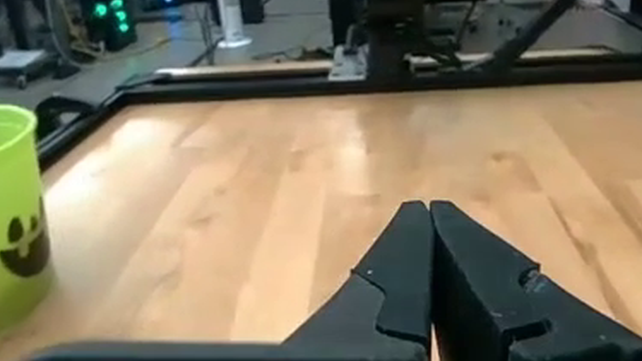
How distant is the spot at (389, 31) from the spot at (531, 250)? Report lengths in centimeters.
about 41 cm
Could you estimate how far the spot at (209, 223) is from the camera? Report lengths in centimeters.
about 48 cm
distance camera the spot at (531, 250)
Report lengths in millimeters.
about 391 mm
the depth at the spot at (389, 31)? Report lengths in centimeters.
about 71 cm
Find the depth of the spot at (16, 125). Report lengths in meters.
about 0.41 m
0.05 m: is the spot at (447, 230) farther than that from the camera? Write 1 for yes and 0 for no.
1
